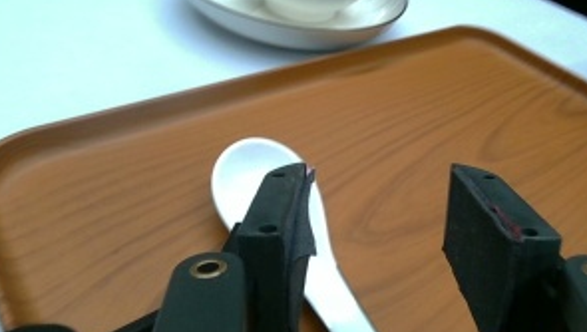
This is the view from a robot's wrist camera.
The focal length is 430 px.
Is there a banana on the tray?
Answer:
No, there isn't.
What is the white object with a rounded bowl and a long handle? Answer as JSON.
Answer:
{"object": "spoon"}
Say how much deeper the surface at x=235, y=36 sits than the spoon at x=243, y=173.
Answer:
0.136 m
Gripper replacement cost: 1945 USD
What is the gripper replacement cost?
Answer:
The gripper replacement cost is 1945 USD.
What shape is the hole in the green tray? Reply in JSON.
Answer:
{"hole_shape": null, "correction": "The tray is brown with a wood-grain look, and no hole is visible in it."}
